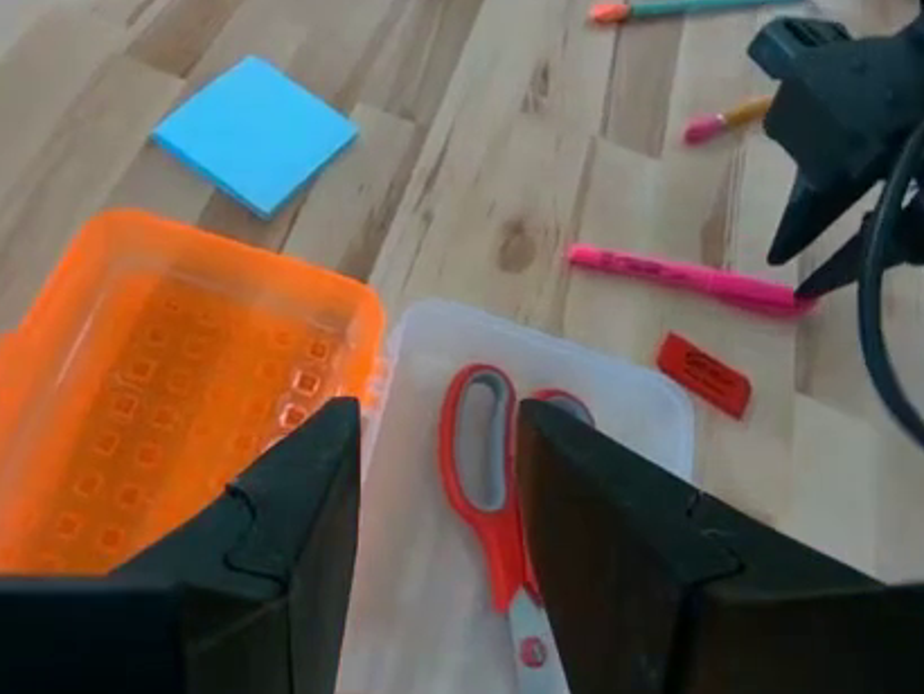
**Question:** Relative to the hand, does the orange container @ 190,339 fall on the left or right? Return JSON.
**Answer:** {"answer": "left"}

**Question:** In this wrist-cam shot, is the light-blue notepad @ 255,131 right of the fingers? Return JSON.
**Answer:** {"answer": false}

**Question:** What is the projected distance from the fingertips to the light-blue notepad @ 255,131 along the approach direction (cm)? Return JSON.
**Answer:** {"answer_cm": 29.5}

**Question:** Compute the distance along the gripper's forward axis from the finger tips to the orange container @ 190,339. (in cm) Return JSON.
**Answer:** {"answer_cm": 20.3}

